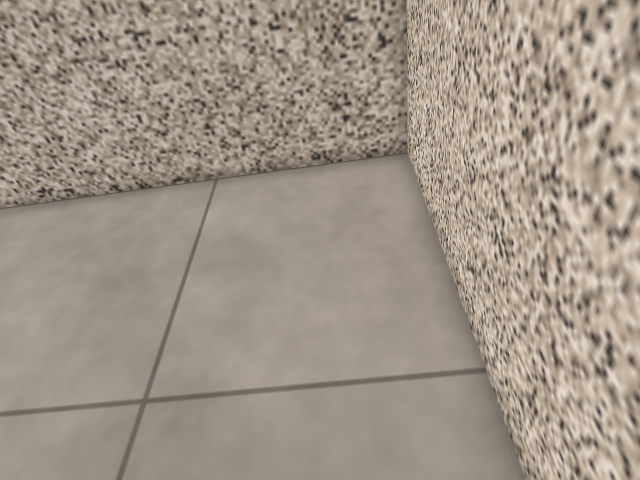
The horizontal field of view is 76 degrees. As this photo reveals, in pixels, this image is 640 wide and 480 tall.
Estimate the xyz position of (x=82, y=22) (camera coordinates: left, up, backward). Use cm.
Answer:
(40.8, 37.3, -70.2)

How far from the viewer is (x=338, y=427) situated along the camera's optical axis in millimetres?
455

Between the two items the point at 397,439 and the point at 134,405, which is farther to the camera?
the point at 134,405

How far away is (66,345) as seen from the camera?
0.60 meters

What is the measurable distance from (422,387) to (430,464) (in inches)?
3.29

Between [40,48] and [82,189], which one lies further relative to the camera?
[82,189]

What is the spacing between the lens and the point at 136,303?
2.132 feet

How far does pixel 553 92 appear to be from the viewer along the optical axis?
0.26 metres

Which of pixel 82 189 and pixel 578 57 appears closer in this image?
pixel 578 57

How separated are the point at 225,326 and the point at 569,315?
17.46 inches

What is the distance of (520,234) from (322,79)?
55.3 centimetres

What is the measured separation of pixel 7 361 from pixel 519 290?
0.69 meters

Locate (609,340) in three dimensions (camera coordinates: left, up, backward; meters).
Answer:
(-0.162, -0.056, -0.229)

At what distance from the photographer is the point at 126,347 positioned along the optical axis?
1.920ft

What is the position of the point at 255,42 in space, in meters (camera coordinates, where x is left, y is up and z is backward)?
(0.115, 0.351, -0.727)

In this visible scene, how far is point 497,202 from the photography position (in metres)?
0.38

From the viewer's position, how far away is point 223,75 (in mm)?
764

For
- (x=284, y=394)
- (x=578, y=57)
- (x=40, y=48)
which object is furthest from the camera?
(x=40, y=48)

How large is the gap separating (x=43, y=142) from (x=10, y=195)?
186 mm

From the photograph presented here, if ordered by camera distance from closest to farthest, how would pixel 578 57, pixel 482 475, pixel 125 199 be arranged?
pixel 578 57
pixel 482 475
pixel 125 199

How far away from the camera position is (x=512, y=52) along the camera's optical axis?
308 mm

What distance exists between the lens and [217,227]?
0.77 meters

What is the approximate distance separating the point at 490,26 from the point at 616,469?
332 mm
